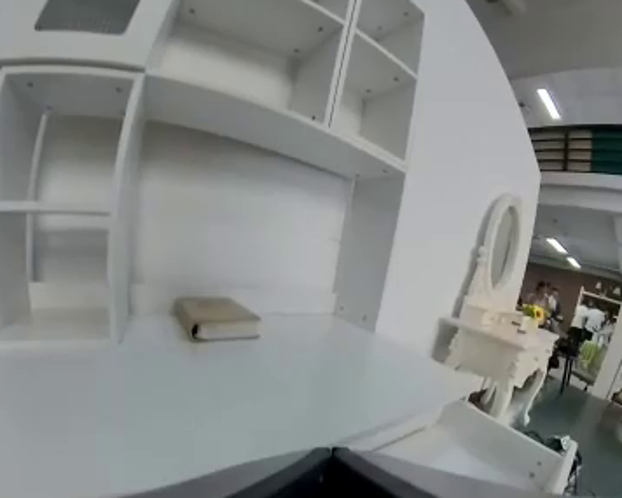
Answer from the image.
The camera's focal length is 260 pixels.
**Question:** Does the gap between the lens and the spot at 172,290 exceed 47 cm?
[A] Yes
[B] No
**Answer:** [A] Yes

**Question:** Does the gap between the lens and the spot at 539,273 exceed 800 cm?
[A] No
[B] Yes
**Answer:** [A] No

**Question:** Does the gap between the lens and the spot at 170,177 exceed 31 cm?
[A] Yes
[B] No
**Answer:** [A] Yes

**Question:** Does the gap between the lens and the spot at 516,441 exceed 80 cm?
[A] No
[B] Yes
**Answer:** [A] No

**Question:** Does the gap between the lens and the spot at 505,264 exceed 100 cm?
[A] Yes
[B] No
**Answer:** [A] Yes

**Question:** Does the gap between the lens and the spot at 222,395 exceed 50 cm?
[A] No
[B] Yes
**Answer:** [A] No

